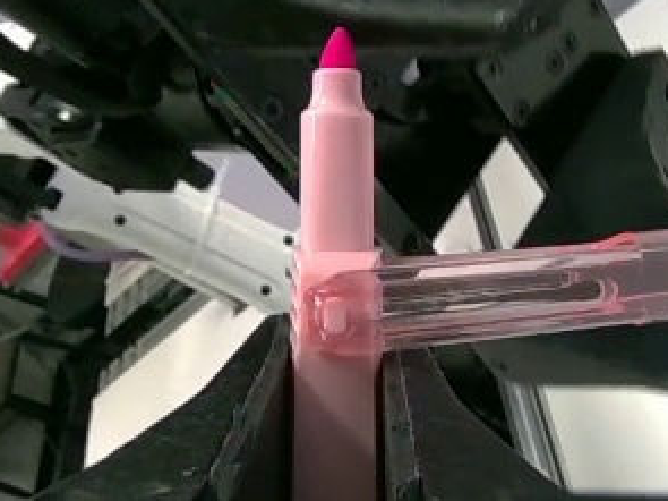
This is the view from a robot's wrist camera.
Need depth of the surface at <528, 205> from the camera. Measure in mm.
728 mm from the camera.
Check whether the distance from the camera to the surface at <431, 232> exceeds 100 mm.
Yes
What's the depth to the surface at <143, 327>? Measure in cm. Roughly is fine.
It's roughly 116 cm from the lens.
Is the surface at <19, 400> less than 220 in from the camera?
Yes
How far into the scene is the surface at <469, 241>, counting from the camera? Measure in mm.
That's 750 mm.
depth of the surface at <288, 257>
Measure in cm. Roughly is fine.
59 cm.
